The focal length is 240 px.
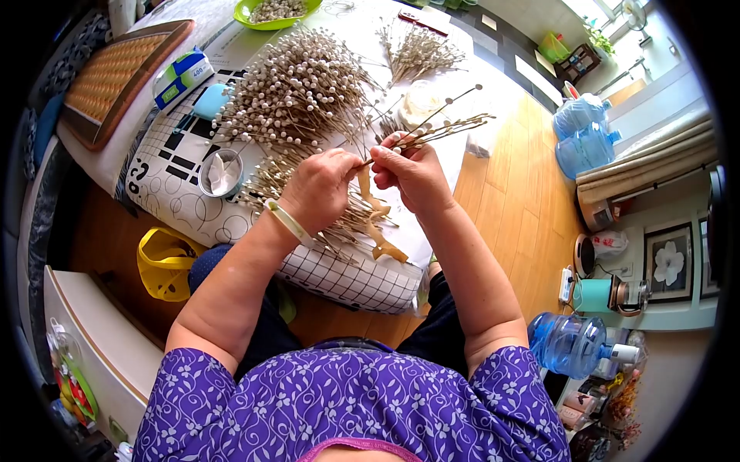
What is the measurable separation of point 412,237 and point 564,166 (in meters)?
1.379

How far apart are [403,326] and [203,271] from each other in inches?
25.89

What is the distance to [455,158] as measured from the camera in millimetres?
443

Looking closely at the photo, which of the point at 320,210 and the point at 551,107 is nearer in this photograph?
the point at 320,210

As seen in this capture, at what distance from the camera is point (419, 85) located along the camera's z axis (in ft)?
1.241

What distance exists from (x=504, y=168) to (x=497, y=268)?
35.51 inches

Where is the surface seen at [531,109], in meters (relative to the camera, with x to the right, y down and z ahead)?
(1.036, -0.741, 1.072)

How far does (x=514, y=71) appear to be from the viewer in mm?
1206

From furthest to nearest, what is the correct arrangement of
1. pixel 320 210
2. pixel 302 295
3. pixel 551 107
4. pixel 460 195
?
pixel 551 107
pixel 460 195
pixel 302 295
pixel 320 210

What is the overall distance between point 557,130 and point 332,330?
172.4 cm

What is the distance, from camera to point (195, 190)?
335mm

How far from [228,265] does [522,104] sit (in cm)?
160.1

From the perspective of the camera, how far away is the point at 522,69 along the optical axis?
1215 millimetres

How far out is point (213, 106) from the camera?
0.340 meters

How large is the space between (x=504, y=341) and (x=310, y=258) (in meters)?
0.302

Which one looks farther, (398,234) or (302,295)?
(302,295)

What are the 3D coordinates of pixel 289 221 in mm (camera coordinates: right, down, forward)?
(-81, -6, 242)

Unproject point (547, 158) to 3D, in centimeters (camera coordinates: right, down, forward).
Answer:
(108.2, -40.9, 105.3)

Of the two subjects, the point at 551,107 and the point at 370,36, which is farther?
the point at 551,107

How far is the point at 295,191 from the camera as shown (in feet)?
0.823

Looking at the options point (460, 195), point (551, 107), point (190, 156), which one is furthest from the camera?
point (551, 107)

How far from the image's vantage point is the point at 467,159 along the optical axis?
2.983 ft

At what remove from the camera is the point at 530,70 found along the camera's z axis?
1258 mm
